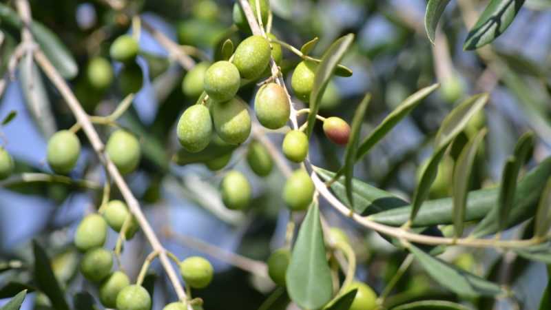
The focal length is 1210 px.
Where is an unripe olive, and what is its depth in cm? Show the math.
Pixel: (195, 128)
Opposite edges: (191, 151), (199, 104)
Span in the image = √((199 - 191)² + (151 - 104)²) = 48 px
Real span ≈ 2.0 cm
Depth = focal length · real span / span in the image = 1210 · 2.0 / 48 = 50.4 cm
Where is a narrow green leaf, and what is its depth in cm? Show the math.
Pixel: (353, 146)
Opposite edges: (349, 202), (367, 94)
Span in the image = √((367 - 349)² + (202 - 94)²) = 109 px
Real span ≈ 4.4 cm
Depth = focal length · real span / span in the image = 1210 · 4.4 / 109 = 48.8 cm
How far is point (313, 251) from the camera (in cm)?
49.1
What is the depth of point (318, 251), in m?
0.492
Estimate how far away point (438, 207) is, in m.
0.501
